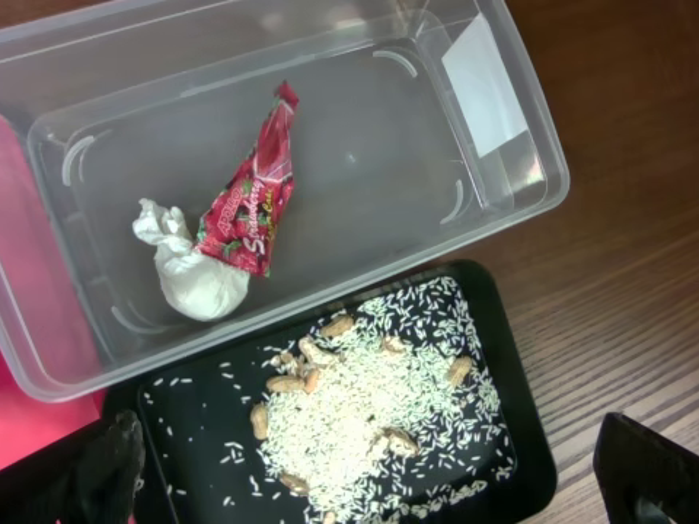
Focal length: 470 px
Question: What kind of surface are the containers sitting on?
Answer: They are on a brown surface with a wood-grain look.

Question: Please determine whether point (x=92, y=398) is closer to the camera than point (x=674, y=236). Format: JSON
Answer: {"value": true}

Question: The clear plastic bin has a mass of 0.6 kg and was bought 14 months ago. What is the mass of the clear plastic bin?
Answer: 0.6 kg

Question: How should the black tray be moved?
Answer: Keep it level so nothing spills.

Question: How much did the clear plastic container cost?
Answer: Can't tell from the photo.

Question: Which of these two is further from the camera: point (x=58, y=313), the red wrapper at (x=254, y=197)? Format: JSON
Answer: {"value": "red wrapper at (x=254, y=197)"}

